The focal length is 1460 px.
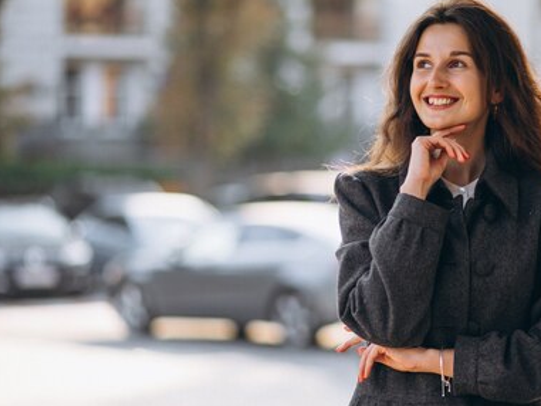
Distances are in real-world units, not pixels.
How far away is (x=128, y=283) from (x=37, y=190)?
25.7m

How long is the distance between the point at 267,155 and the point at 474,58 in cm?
4429

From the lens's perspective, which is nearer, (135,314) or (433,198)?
(433,198)

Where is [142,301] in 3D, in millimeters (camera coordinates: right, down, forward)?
(-1568, 1211, 17906)

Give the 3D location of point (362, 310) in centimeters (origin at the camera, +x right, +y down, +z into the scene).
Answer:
(20, 24, 322)

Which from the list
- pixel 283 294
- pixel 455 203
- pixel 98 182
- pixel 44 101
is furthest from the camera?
pixel 44 101

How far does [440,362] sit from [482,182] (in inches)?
16.9

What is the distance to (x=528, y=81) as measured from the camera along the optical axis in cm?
342

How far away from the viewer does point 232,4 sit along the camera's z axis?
37.2 meters

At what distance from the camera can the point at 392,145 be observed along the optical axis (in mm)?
3502

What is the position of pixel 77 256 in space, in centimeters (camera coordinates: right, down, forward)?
(-309, 85, 2343)

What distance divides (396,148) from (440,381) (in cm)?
60

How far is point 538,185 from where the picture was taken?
10.9ft

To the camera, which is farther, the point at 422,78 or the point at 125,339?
the point at 125,339

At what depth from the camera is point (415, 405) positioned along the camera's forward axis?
3.23 metres

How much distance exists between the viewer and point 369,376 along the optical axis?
3315 millimetres

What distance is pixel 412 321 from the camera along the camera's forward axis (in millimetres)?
3156

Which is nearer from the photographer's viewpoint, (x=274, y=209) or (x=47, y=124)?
(x=274, y=209)

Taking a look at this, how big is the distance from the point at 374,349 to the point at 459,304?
22 cm

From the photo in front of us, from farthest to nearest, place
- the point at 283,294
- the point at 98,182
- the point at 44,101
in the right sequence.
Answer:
the point at 44,101
the point at 98,182
the point at 283,294

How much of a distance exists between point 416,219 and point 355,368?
410 inches

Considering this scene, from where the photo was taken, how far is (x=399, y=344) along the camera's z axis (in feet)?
10.4

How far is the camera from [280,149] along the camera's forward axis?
47.0m
